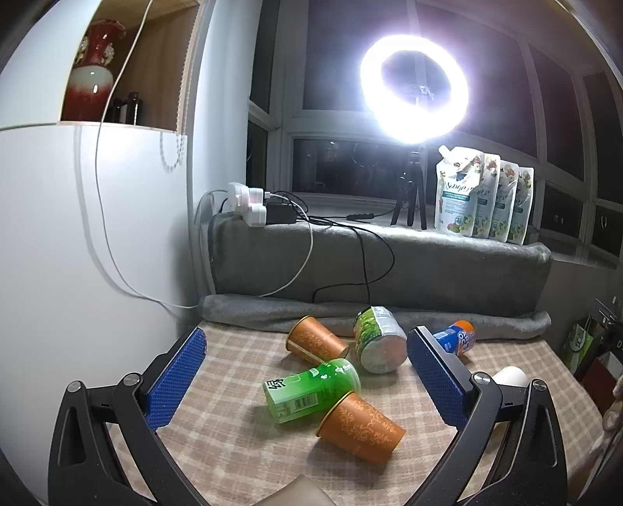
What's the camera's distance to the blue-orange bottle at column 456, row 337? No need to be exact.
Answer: About 13 inches
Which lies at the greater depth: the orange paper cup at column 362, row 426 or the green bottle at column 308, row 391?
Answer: The green bottle
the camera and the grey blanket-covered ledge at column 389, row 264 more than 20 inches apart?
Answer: No
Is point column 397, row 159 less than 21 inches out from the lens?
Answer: No
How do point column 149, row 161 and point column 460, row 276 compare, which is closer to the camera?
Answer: Point column 149, row 161
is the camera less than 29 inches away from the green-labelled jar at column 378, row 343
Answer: Yes
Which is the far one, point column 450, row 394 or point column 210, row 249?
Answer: Point column 210, row 249
